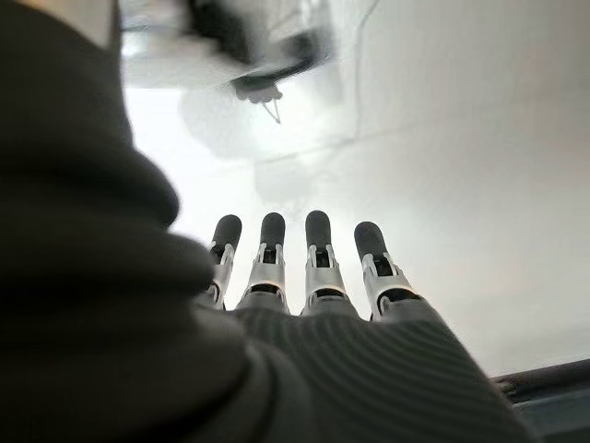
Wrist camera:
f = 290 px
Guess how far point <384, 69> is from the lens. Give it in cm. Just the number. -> 28.2
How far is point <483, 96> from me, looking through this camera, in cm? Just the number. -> 29.3
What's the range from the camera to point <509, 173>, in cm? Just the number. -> 31.6
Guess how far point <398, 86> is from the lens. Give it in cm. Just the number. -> 28.7
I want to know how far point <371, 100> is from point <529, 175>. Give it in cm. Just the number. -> 19.2
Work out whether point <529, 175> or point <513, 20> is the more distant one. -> point <529, 175>
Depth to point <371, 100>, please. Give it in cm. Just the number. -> 29.0
